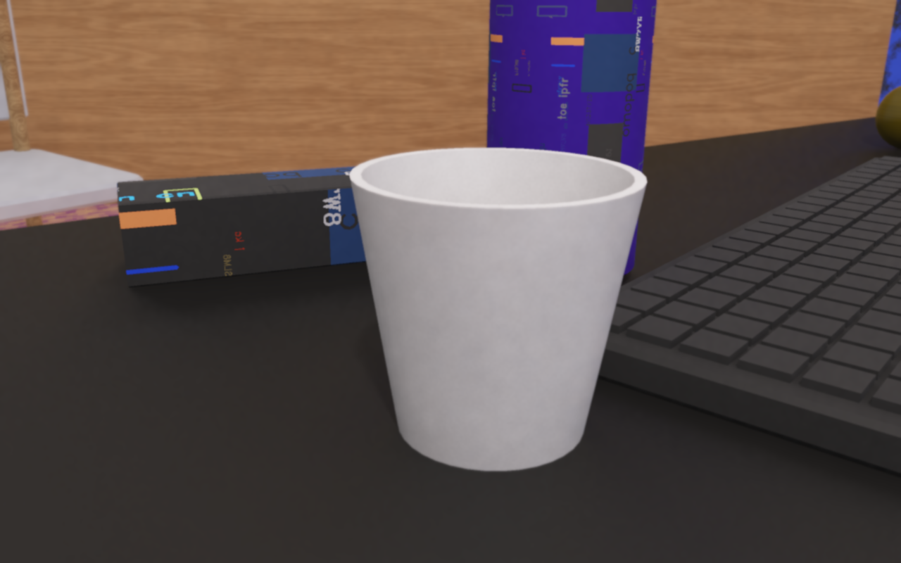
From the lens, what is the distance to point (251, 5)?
288.2 cm

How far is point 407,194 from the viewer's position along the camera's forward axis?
248 millimetres

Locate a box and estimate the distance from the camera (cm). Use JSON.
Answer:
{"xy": [237, 224], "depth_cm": 36.6}

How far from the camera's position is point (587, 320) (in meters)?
0.208

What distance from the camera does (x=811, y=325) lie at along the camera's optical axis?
0.276 metres

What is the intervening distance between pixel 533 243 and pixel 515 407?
47 millimetres

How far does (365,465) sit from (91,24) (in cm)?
305.9

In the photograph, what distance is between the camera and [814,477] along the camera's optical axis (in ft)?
0.717

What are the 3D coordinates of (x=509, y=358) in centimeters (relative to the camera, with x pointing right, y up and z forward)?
(1.5, -1.9, 20.3)

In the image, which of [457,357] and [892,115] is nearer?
[457,357]

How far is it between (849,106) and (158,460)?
11.393ft

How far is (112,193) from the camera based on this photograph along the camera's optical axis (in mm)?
1267

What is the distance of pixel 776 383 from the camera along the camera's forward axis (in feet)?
0.790

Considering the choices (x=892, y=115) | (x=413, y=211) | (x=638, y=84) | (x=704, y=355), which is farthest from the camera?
(x=892, y=115)

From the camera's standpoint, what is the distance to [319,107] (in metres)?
3.017

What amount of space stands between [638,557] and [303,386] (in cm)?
12.5

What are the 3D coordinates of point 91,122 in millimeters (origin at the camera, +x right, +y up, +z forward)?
(-1305, 577, 2963)

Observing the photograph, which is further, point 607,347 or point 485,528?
point 607,347
